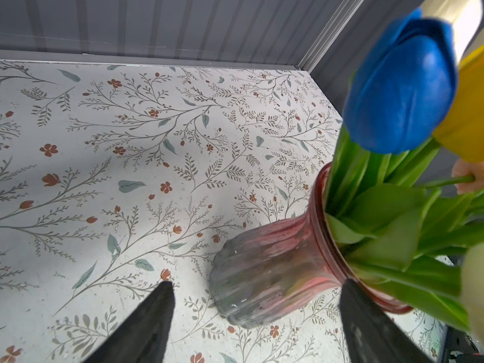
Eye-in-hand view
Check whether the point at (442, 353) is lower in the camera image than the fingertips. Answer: Yes.
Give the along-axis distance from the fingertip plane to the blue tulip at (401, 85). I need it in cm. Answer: Estimated 0.8 cm.
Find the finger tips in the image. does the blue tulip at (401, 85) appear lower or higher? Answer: In the image, the blue tulip at (401, 85) appears higher than the finger tips.
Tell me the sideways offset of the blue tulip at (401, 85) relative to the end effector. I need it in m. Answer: 0.044 m right or so.
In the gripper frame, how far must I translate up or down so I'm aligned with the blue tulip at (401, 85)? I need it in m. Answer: Shift 0.078 m up.
